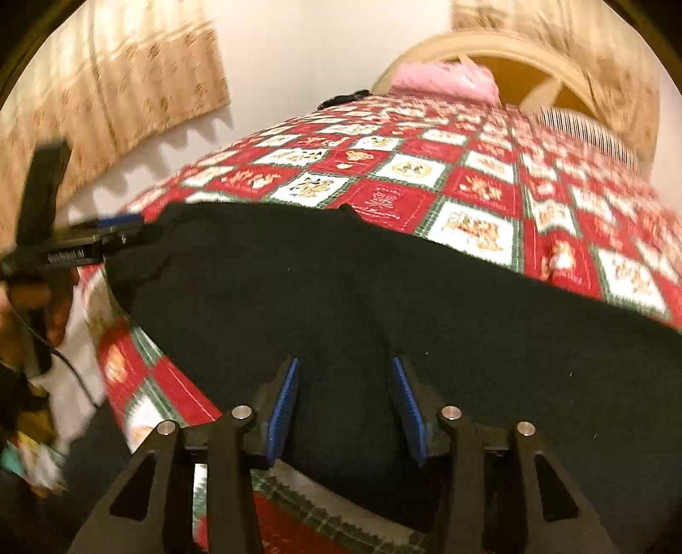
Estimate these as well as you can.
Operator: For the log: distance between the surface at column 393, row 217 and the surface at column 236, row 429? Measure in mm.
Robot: 204 mm.
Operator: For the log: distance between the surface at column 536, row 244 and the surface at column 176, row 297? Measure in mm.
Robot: 299 mm.
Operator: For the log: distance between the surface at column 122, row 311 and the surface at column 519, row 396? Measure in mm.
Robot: 292 mm.
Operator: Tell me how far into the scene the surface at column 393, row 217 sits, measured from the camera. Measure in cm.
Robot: 22.2 cm.
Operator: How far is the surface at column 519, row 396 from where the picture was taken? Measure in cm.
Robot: 9.1 cm.
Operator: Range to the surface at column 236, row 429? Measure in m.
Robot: 0.068 m.
